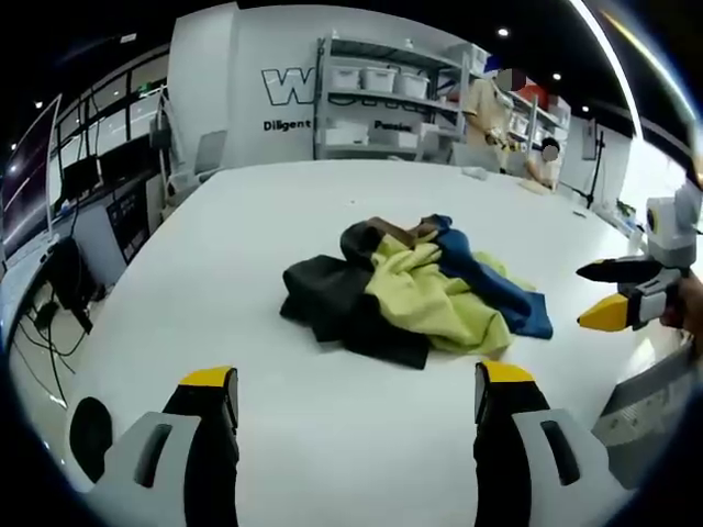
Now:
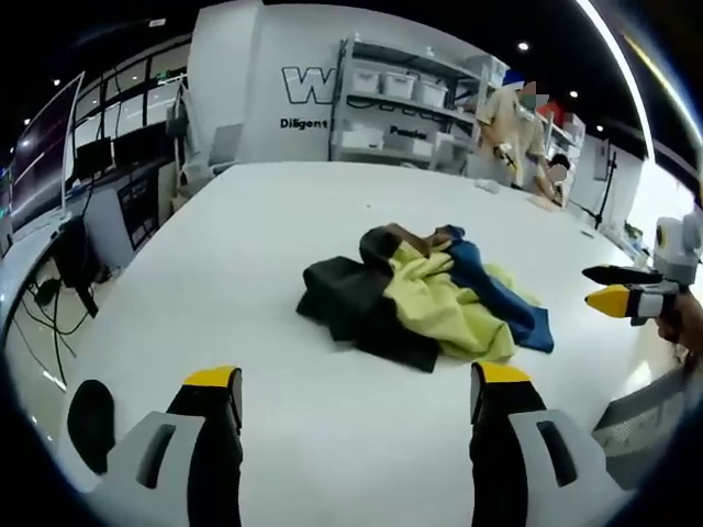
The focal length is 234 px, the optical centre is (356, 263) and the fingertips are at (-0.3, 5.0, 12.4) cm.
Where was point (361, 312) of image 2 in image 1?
[343, 311]
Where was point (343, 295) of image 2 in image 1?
[324, 295]
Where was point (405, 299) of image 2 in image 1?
[389, 294]
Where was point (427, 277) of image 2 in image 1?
[414, 269]
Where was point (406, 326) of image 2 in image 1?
[392, 323]
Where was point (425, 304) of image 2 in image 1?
[411, 298]
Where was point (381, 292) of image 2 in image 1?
[363, 289]
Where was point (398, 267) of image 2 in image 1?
[381, 261]
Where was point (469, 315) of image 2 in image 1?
[460, 306]
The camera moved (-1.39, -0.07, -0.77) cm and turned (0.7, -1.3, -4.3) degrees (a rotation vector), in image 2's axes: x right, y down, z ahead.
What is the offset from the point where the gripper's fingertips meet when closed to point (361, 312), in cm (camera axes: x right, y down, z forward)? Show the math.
Same point in image 1: (343, 311)
Lens distortion: small
Without the rotation = (343, 311) rotated by (-0.7, 1.3, 4.3) degrees = (345, 313)
Parallax in x = 345 - 361 = -16 px
Pixels from centre = 345 - 356 = -11 px
Depth = (focal length * move right - pixels from centre * move ahead) / parallax = (234 * (-1.39) - (-11) * (-0.77)) / (-16) = (-325.26 - 8.47) / (-16) = -333.73 / (-16) = 20.9 cm
Right of the camera = (x - centre x) * depth / focal length = (361 - 356) * 20.9 / 234 = 0.4 cm
Down from the camera = (y - centre y) * depth / focal length = (312 - 263) * 20.9 / 234 = 4.4 cm
Offset = (right, down, depth) - fingertips = (0.4, 4.4, 20.9) - (-0.3, 5.0, 12.4) = (0.7, -0.6, 8.5) cm
Between the fingers? no
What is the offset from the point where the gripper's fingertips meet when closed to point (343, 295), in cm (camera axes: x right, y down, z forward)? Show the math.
Same point in image 1: (324, 295)
Lens distortion: small
Without the rotation = (324, 295) rotated by (-0.7, 1.3, 4.3) degrees = (327, 296)
Parallax in x = 327 - 343 = -16 px
Pixels from centre = 327 - 356 = -29 px
Depth = (focal length * move right - pixels from centre * move ahead) / parallax = (234 * (-1.39) - (-29) * (-0.77)) / (-16) = (-325.26 - 22.33) / (-16) = -347.59 / (-16) = 21.7 cm
Right of the camera = (x - centre x) * depth / focal length = (343 - 356) * 21.7 / 234 = -1.2 cm
Down from the camera = (y - centre y) * depth / focal length = (295 - 263) * 21.7 / 234 = 3.0 cm
Offset = (right, down, depth) - fingertips = (-1.2, 3.0, 21.7) - (-0.3, 5.0, 12.4) = (-0.9, -2.0, 9.3) cm
Between the fingers? no
